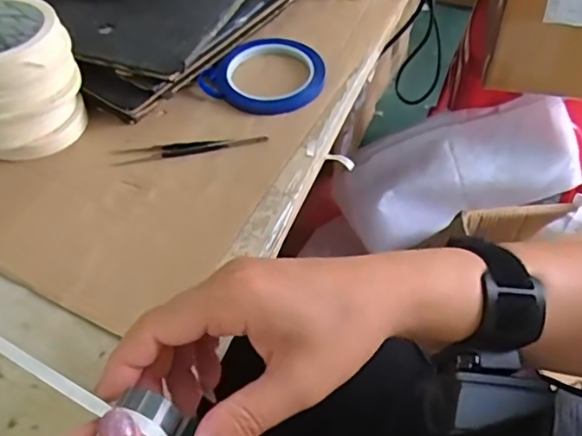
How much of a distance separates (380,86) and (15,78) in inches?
47.31

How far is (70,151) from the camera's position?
1.567 feet

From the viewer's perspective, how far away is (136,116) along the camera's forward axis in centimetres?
49.0

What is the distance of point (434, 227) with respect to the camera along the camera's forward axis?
103.0cm

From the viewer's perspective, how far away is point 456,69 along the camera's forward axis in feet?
3.37

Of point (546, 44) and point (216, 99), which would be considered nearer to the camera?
point (216, 99)

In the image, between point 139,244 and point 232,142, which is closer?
point 139,244

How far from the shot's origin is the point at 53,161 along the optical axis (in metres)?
0.47

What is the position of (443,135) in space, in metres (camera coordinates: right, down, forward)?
(0.269, -0.146, 0.974)

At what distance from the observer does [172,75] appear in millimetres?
467

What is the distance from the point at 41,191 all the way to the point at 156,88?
12.8cm

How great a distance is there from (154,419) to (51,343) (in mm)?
182

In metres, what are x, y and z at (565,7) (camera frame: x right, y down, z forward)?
(0.357, -0.274, 0.717)

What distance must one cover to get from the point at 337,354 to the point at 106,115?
0.35 meters

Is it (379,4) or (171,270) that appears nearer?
(171,270)

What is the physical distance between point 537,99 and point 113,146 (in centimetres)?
70.3

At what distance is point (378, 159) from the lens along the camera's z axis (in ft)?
3.36

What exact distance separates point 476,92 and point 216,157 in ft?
2.03

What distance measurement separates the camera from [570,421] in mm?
403

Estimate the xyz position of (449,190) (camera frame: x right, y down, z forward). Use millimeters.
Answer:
(284, -49, 994)

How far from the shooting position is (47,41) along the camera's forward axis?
0.42m

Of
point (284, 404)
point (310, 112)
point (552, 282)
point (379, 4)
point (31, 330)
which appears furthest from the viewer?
point (379, 4)

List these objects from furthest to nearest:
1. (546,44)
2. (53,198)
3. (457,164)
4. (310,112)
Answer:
(457,164) → (546,44) → (310,112) → (53,198)
